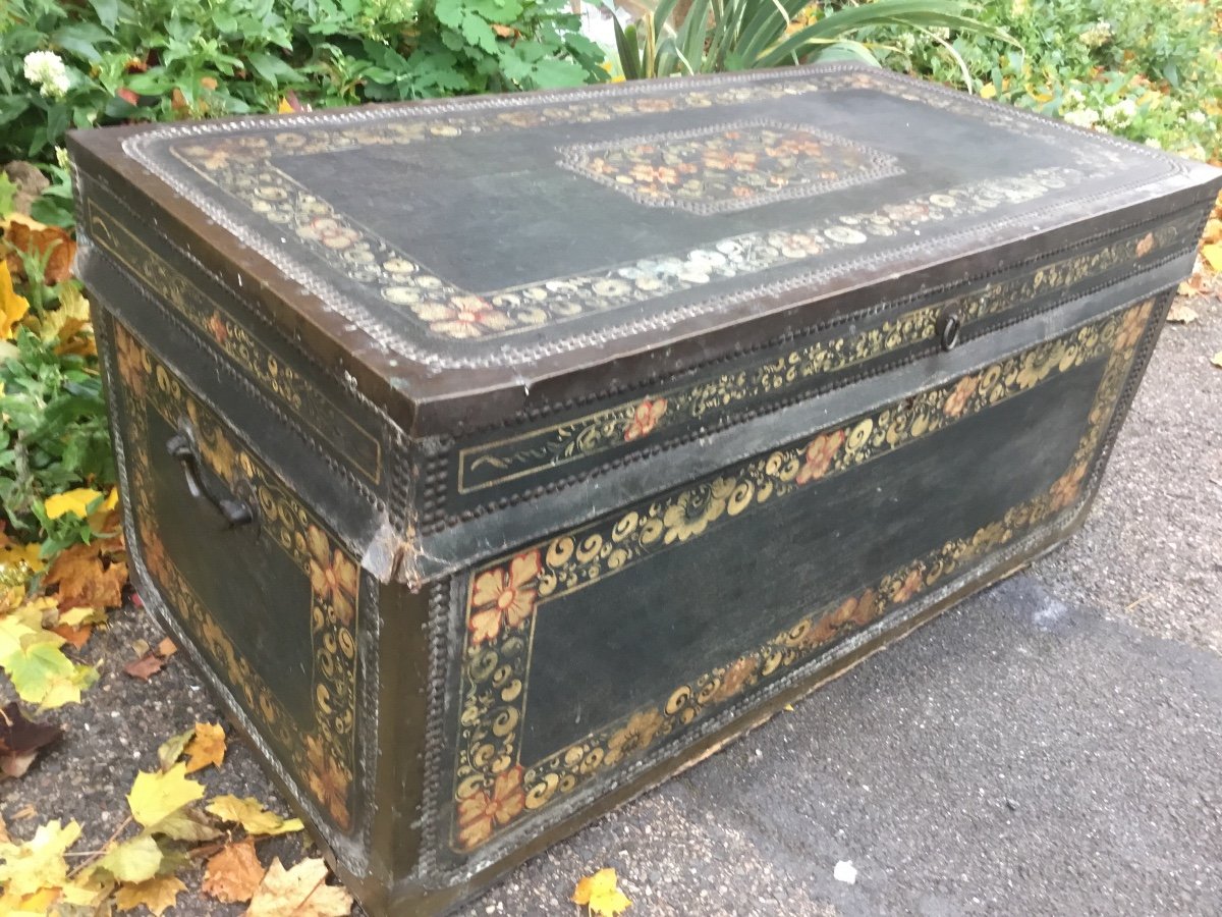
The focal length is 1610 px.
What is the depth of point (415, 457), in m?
1.231
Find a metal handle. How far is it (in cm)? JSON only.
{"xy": [201, 482], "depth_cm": 150.5}
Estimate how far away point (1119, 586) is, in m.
2.128
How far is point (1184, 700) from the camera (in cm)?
193.1
